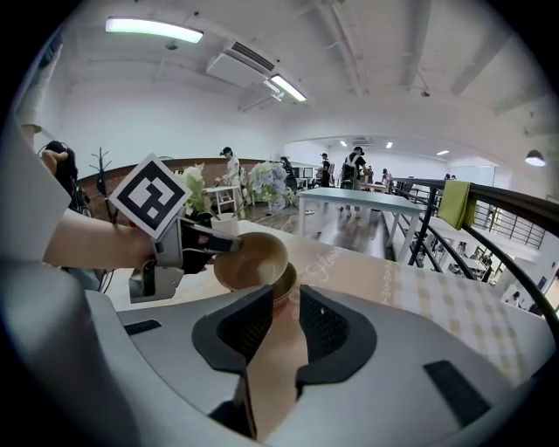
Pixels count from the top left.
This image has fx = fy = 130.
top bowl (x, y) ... x=246, y=259
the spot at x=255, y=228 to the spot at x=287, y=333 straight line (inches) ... 16.2
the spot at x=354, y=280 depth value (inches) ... 10.0
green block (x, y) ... Not in frame.
